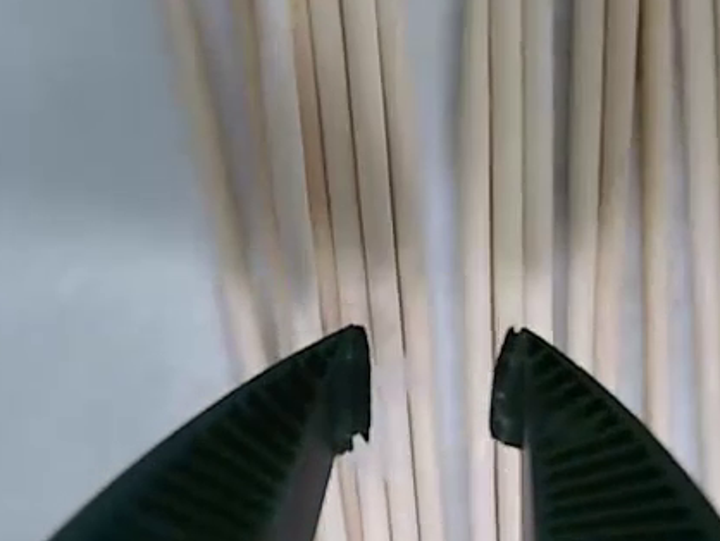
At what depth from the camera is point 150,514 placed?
0.091 meters

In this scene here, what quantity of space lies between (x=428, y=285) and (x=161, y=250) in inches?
1.99

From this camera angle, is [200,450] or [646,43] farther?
[646,43]

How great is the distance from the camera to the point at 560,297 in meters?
0.156

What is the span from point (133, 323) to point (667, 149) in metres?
0.106

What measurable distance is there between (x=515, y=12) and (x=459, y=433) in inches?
3.32

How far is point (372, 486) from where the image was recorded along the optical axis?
6.46 inches

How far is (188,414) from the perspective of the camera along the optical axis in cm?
15.5

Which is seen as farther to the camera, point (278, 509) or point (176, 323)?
point (176, 323)

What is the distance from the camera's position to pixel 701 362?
0.160 metres

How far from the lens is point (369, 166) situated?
143 millimetres

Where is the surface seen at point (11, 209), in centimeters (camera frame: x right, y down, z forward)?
(-6.1, -1.1, 14.0)

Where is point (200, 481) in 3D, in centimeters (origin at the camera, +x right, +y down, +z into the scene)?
(-1.9, 2.5, 9.6)

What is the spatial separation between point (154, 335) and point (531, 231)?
0.075m

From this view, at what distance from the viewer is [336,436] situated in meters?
0.122

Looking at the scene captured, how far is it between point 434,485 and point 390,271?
48mm

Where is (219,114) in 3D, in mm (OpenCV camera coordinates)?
(-25, -28, 138)

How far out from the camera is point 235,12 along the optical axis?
13.3 cm

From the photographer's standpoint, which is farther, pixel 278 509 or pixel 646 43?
pixel 646 43

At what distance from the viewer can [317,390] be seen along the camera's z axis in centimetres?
11.4
